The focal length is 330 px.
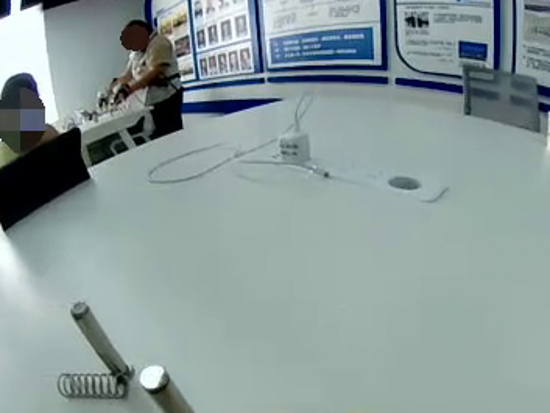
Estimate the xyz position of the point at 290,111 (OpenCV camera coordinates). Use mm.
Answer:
(38, -274, 913)

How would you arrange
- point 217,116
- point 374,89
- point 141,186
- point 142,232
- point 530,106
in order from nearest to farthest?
1. point 142,232
2. point 141,186
3. point 530,106
4. point 374,89
5. point 217,116

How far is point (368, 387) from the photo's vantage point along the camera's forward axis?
14.5cm

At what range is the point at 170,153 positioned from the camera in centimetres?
65.9

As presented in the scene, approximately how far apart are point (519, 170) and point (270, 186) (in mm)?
376

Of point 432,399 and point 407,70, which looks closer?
point 432,399

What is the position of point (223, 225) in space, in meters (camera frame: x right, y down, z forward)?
(-0.053, 0.018, 0.332)

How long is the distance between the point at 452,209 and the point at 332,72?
233.2 cm

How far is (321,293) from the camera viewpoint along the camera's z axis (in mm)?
218

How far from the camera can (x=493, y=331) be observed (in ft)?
0.52

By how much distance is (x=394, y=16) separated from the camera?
1.82 metres

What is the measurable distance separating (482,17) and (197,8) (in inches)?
114.78

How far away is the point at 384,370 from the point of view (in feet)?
0.50

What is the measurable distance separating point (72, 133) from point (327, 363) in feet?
2.10

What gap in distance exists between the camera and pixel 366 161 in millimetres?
453

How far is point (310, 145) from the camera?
549mm

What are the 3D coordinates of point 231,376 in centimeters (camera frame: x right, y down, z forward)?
(-2.7, 9.3, 16.5)

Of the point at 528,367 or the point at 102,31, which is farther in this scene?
the point at 102,31

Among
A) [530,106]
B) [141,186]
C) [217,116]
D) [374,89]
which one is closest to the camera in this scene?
[141,186]

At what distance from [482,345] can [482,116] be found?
5.318 feet

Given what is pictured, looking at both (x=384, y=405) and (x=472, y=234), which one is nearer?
(x=384, y=405)

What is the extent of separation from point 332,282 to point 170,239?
0.18m

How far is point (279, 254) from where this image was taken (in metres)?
0.27
